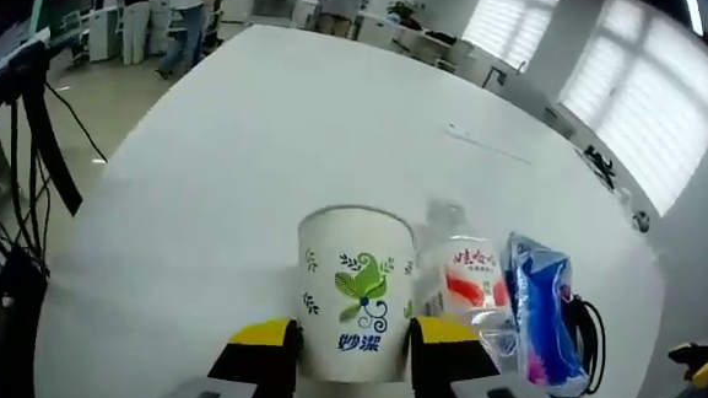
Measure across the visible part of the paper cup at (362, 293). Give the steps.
Real size ≈ 5.2 cm
Edge pixels: (298, 292), (411, 294)
Size in the image = sqrt((411 - 298)^2 + (294 - 292)^2) = 113 px
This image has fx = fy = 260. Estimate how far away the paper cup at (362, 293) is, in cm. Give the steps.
Distance from the camera = focal length * real size / size in the image = 260 * 5.2 / 113 = 12.0 cm
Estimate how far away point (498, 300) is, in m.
0.132
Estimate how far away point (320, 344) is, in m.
0.095
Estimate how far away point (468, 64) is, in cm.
275.2
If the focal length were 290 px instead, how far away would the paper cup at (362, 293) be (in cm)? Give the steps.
Distance from the camera = focal length * real size / size in the image = 290 * 5.2 / 113 = 13.3 cm
